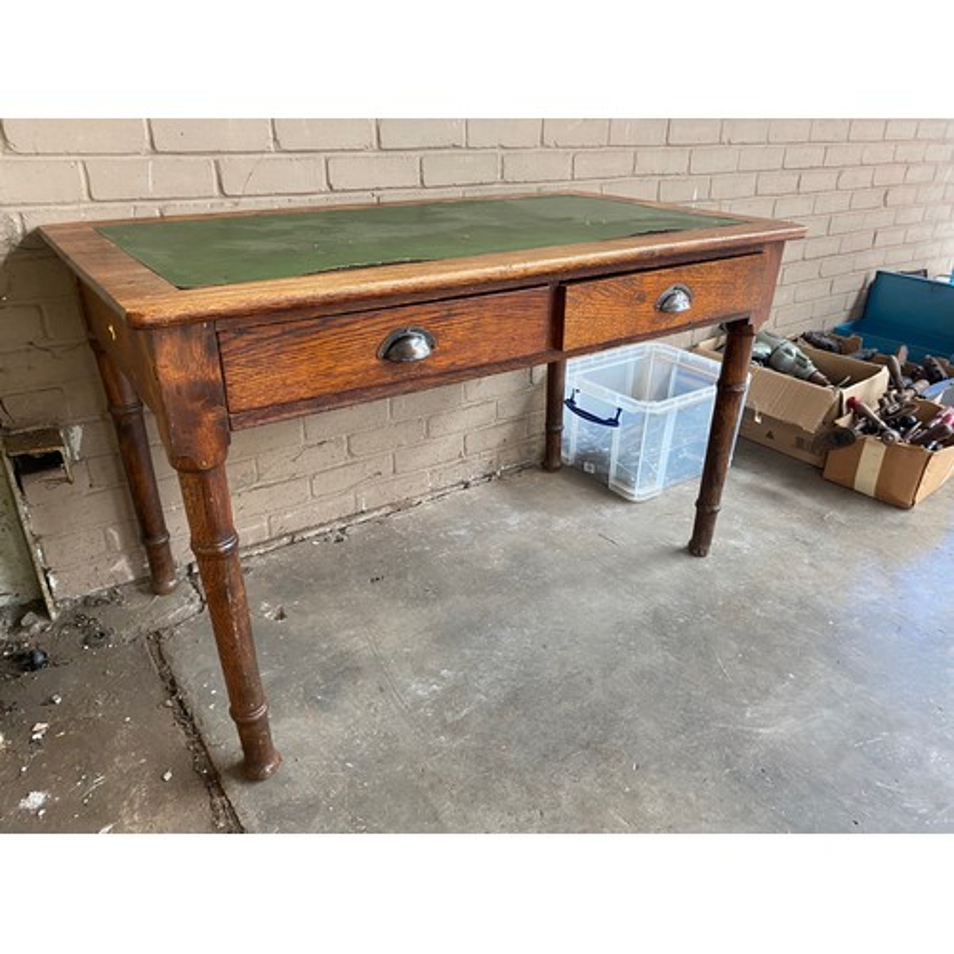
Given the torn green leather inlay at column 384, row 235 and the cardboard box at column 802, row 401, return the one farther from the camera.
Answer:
the cardboard box
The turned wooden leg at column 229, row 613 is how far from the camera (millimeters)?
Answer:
about 1616 mm
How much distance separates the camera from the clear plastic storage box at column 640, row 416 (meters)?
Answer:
about 2.543 m
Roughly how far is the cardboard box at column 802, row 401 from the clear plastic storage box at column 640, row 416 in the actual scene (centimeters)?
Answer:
about 54.2 cm
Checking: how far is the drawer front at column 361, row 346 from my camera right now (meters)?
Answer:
about 1.546 m
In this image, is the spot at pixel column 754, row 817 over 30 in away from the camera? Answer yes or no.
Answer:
yes
